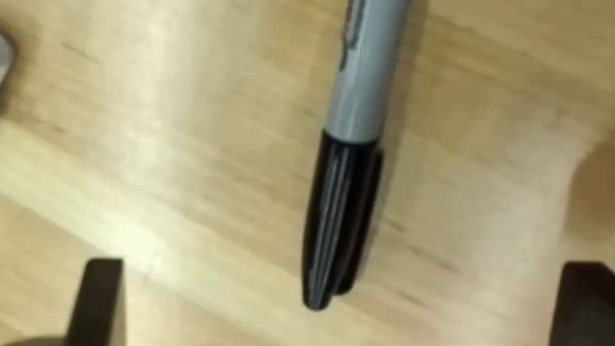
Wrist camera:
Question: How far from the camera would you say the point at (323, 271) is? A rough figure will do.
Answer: It's roughly 19 cm from the lens.

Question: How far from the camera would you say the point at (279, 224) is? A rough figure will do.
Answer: It's roughly 20 cm from the lens.

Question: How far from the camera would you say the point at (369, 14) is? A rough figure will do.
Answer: It's roughly 16 cm from the lens.

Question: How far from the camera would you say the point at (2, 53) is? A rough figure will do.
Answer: It's roughly 20 cm from the lens.

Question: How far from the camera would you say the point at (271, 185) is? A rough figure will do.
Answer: It's roughly 20 cm from the lens.

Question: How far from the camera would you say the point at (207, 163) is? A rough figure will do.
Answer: It's roughly 20 cm from the lens.

